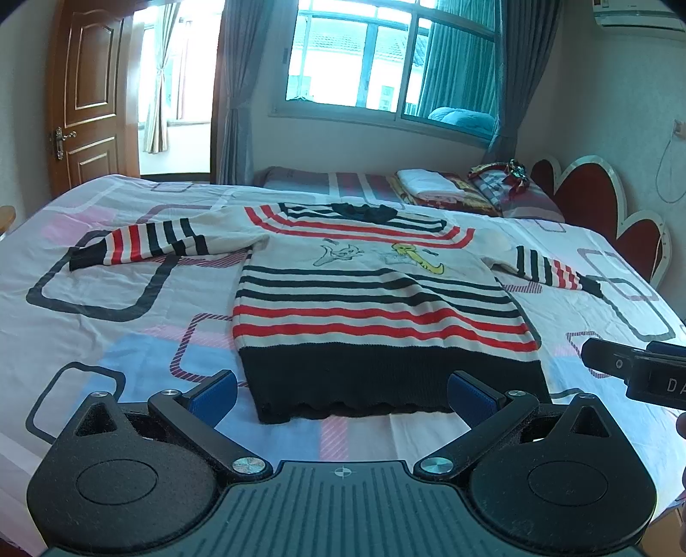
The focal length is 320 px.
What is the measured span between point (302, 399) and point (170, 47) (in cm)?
409.6

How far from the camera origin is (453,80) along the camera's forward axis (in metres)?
2.714

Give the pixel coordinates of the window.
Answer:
(386,67)

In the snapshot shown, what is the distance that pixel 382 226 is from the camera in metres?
0.685

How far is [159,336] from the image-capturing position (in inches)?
13.44

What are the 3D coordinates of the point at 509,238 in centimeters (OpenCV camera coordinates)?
(44.3, -15.9, 78.6)

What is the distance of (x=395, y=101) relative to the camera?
1.973 m

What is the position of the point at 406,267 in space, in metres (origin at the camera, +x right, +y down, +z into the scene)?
(0.105, -0.050, 0.550)

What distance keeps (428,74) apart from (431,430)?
138.81 inches

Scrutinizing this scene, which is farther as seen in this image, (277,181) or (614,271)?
(277,181)

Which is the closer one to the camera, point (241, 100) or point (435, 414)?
point (435, 414)

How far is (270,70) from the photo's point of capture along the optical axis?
169.7 cm

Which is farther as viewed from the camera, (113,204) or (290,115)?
(290,115)

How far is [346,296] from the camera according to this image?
458 millimetres

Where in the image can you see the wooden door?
[93,96]

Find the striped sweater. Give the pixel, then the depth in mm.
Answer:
(369,300), 460 mm

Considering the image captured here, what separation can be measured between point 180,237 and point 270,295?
24.8 cm

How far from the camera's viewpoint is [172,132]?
298.4 centimetres

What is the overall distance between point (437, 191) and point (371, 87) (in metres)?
1.034

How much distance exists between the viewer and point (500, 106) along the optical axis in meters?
1.872

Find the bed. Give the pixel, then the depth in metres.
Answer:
(108, 300), 0.371 metres
